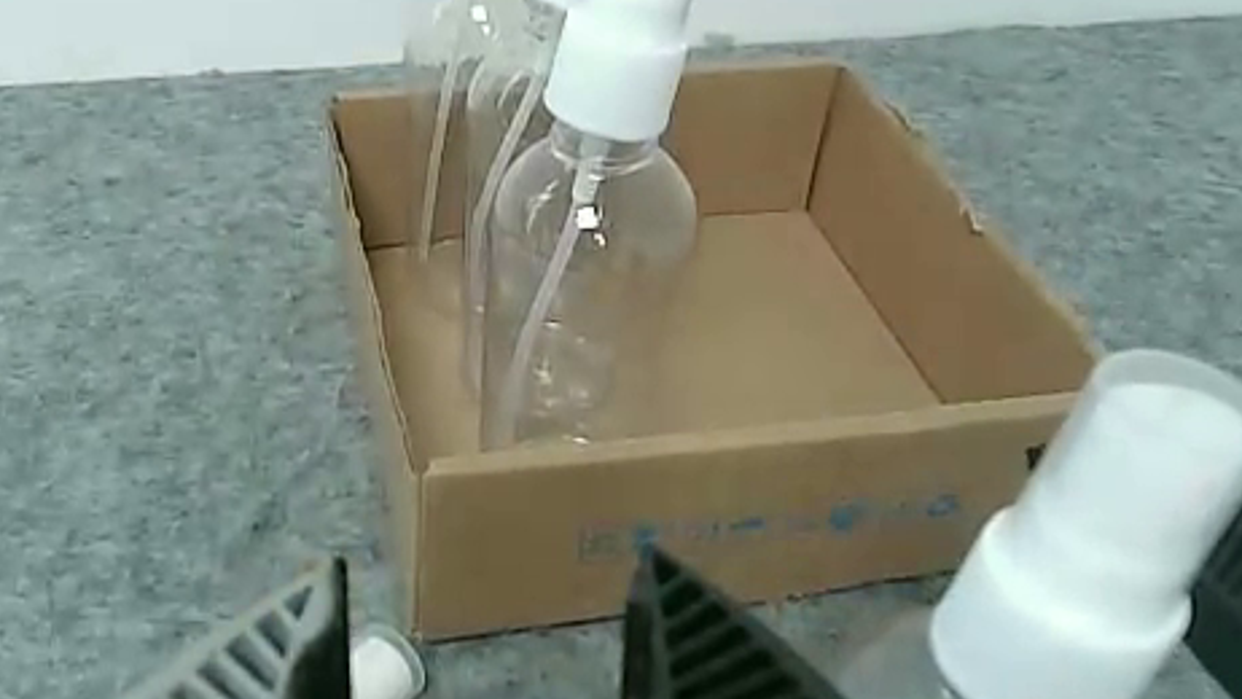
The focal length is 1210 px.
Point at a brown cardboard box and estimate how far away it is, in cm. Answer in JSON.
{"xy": [872, 369], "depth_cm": 34.3}
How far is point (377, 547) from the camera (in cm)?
29.3
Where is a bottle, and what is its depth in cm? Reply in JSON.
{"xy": [590, 221], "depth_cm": 23.7}
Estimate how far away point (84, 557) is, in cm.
28.9
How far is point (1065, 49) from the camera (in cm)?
49.9
